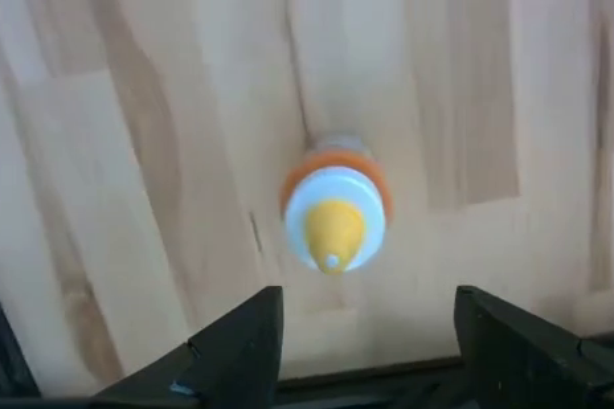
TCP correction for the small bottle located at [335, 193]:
1.2 cm left and 1.8 cm up.
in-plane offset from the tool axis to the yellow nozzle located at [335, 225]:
1.2 cm left and 0.9 cm up.
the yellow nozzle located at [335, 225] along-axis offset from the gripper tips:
3.8 cm.
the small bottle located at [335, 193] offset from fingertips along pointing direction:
4.5 cm.
